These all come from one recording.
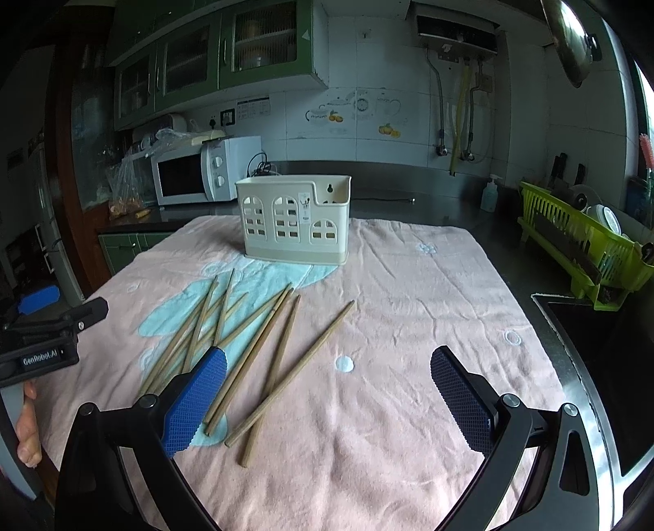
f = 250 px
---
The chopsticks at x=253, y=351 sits 263 mm from the camera.
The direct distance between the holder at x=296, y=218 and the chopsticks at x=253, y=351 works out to 227 mm.
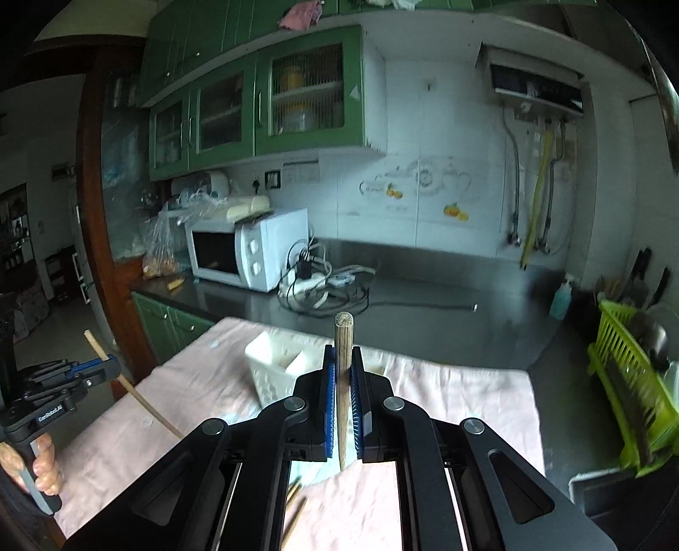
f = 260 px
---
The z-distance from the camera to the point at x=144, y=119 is 877 mm.
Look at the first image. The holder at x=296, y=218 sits 401 mm from the camera.
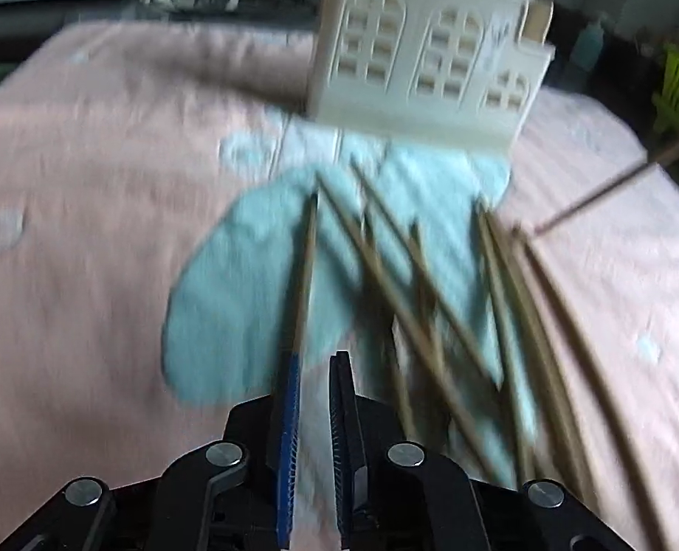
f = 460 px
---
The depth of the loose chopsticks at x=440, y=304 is 228 mm.
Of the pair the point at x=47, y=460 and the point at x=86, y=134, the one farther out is the point at x=86, y=134.
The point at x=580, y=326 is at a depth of 251 mm.
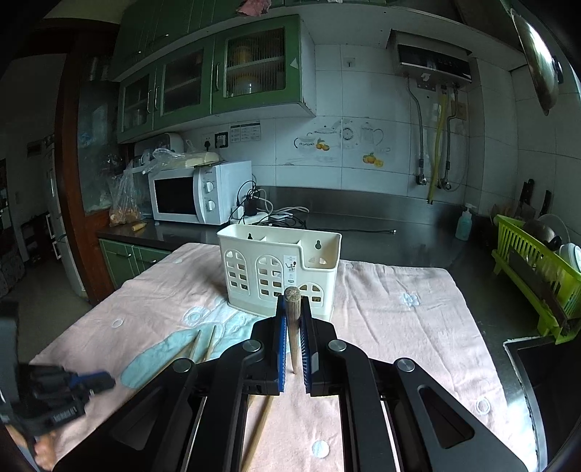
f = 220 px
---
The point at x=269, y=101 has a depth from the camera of 672 mm.
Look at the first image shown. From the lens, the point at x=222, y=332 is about 293 mm away.
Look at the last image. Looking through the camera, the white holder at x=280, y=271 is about 334 mm away.
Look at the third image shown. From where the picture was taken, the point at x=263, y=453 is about 78 mm away.
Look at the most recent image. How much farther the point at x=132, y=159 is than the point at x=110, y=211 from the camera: 146 mm.
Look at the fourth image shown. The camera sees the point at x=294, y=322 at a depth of 107 mm.
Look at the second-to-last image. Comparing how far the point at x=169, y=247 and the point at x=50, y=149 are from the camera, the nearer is the point at x=169, y=247.
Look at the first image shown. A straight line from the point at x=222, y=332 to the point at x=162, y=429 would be 254 mm long.
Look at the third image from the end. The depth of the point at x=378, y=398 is 82 mm.
